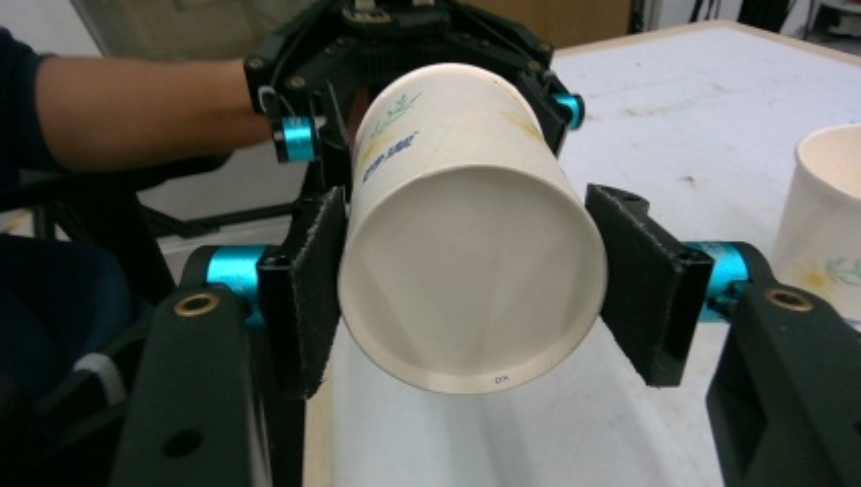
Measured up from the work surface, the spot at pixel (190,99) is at 10 centimeters.
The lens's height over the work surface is 18 centimeters.
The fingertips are 11 centimeters off the work surface.
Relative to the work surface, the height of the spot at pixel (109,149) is 8 centimeters.
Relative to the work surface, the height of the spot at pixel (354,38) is 14 centimeters.
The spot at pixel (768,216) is 0 centimeters above the work surface.
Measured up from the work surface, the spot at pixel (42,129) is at 10 centimeters.
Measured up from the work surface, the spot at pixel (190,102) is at 10 centimeters.
